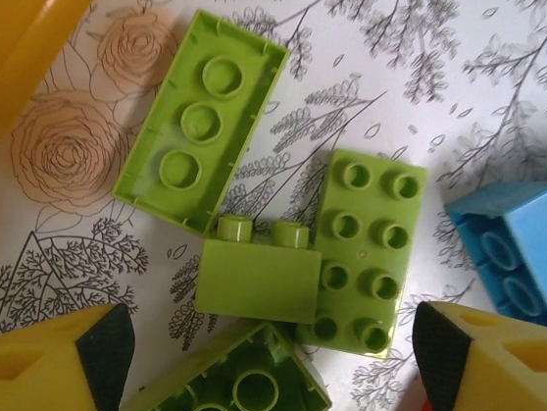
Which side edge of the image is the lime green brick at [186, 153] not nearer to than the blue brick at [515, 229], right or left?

right

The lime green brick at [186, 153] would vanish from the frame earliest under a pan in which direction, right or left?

right

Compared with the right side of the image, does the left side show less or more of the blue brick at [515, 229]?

less

